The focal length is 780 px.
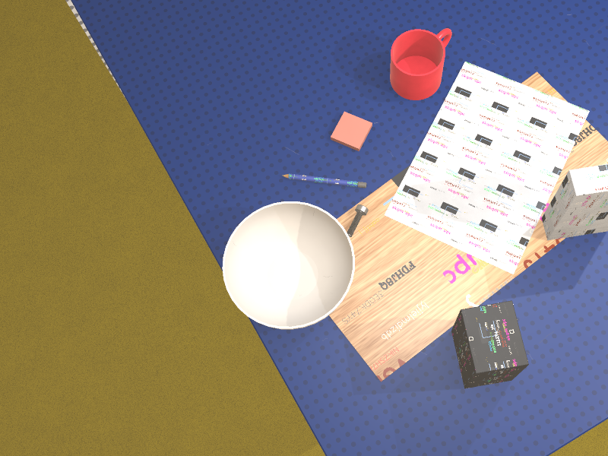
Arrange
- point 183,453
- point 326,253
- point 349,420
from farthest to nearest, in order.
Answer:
point 183,453 > point 326,253 > point 349,420

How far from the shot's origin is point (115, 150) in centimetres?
234.0

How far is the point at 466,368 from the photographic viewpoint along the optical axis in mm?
1050

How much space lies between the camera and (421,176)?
121.2cm

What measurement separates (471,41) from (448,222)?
0.320m

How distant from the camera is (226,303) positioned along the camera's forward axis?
7.059ft

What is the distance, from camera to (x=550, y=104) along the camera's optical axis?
4.049 feet

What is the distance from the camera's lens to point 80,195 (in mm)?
2299

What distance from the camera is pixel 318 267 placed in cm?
117.3

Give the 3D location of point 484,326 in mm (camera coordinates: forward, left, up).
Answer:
(997, -229, -125)

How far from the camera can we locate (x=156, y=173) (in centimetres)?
230.2

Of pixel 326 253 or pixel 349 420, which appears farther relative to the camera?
pixel 326 253

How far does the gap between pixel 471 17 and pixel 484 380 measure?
0.610 m

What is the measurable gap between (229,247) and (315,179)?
7.17 inches

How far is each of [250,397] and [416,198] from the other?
3.405ft

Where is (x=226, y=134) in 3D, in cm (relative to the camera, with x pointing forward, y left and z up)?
(126.8, 12.6, 15.0)

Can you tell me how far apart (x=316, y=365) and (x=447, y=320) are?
200mm

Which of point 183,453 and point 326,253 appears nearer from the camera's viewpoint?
point 326,253

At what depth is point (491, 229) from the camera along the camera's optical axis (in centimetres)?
117.4

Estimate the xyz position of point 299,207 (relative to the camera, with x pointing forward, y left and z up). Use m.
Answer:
(1.153, 0.007, 0.031)

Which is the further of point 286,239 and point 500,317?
point 286,239

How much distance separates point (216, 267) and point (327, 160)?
3.334 ft

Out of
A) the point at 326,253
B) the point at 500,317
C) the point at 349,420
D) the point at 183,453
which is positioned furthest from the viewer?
the point at 183,453
